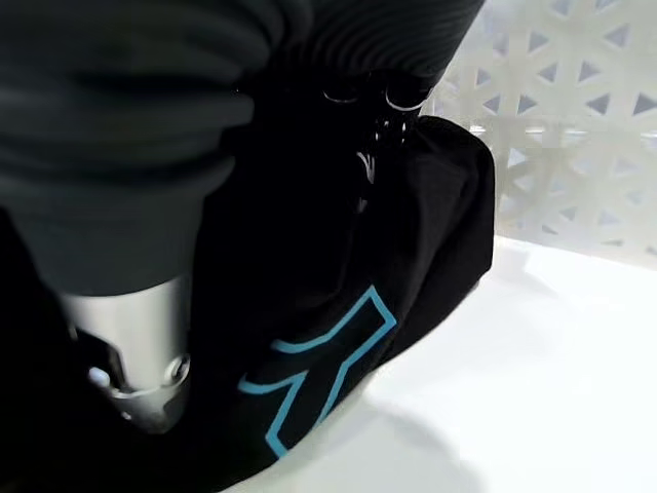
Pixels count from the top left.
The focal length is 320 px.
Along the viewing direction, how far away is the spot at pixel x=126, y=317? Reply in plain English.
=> Looking through the camera, the spot at pixel x=126, y=317 is about 3.3 in away.
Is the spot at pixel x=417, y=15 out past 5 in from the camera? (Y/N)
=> N
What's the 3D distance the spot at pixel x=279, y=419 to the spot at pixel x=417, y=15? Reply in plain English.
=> The segment joining the spot at pixel x=279, y=419 and the spot at pixel x=417, y=15 has a length of 4.2 in.
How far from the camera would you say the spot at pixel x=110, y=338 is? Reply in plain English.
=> The spot at pixel x=110, y=338 is at a depth of 3.1 in.
